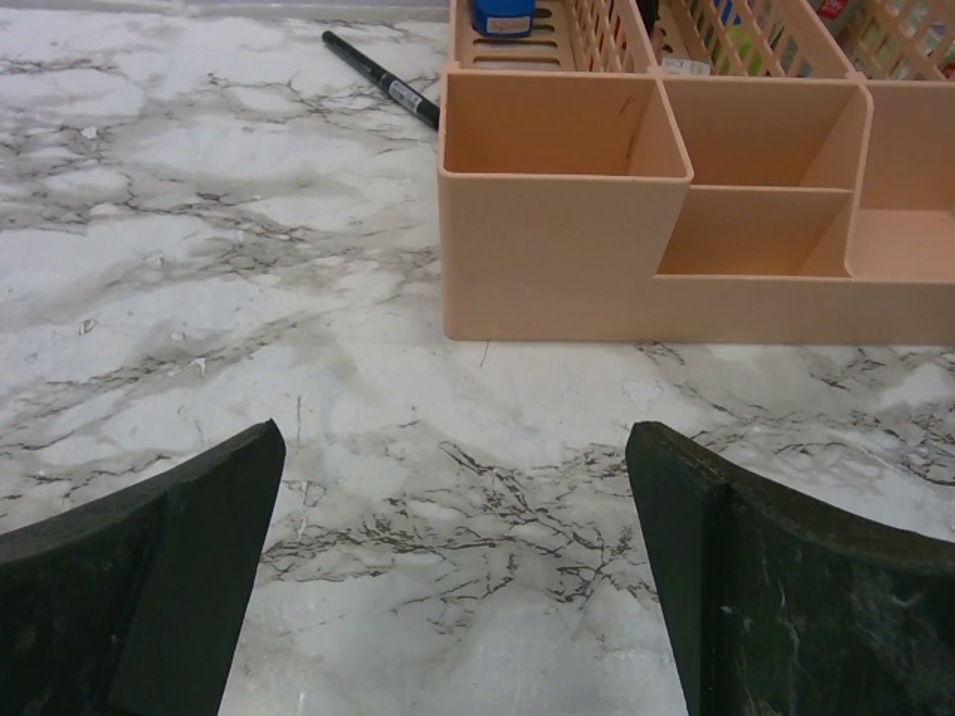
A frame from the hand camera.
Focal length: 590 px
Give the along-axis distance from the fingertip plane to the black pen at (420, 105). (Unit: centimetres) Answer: 25.7 cm
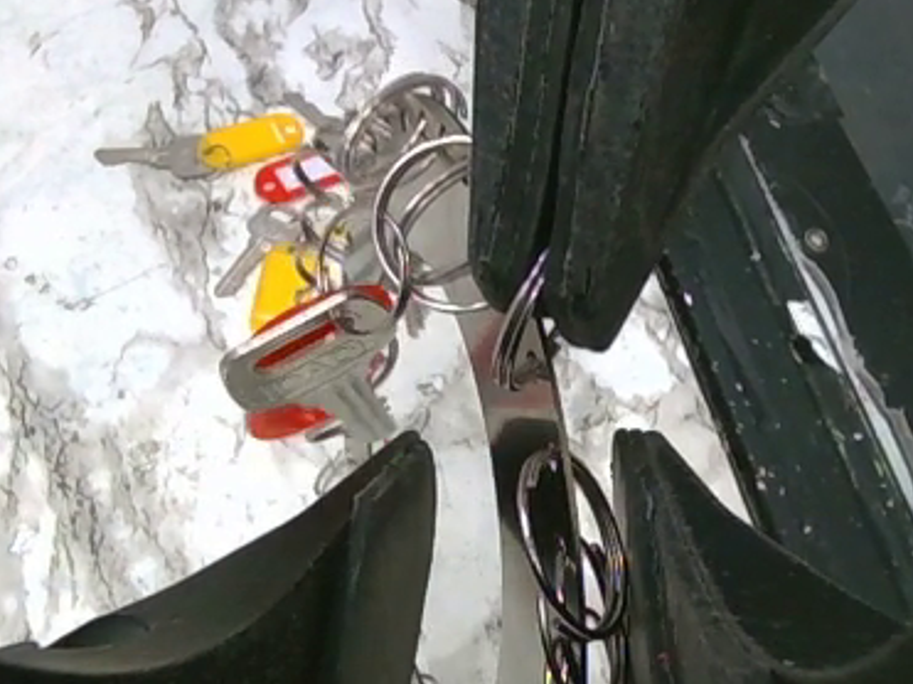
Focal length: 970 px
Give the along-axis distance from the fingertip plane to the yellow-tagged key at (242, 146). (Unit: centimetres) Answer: 27.2 cm
